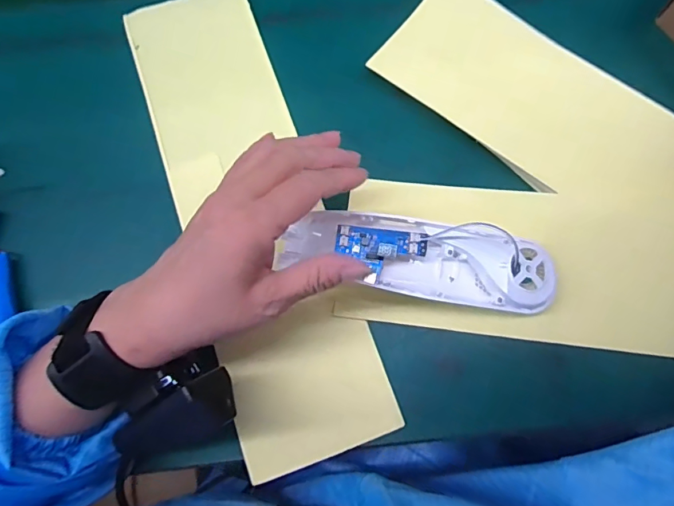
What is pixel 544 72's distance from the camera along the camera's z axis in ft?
1.157

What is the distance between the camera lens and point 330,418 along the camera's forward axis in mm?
322

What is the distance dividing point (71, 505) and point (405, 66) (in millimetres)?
377

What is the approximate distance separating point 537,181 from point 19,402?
354 millimetres

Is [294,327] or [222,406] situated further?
[294,327]

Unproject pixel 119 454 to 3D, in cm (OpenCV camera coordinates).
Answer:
(-12.9, 11.9, 28.5)

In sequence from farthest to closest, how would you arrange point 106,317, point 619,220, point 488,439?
point 619,220 > point 488,439 > point 106,317

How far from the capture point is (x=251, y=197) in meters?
0.233

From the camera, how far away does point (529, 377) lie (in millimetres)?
314

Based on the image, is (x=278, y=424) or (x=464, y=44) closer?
(x=278, y=424)

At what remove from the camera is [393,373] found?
0.324 metres

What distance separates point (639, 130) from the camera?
1.102 feet

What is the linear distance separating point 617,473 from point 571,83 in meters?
0.273

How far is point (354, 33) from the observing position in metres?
0.373

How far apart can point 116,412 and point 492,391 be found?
240 mm

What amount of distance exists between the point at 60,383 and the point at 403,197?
9.84 inches

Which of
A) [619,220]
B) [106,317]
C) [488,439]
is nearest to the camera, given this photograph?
[106,317]

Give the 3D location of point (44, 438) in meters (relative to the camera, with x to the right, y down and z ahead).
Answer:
(-0.154, 0.097, 0.253)

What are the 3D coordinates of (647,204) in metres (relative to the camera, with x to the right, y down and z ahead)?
(0.235, -0.037, 0.335)

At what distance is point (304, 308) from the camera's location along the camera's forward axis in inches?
13.22

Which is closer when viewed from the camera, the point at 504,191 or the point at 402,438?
the point at 402,438

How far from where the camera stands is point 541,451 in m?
0.300

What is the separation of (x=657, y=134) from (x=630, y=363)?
172 millimetres
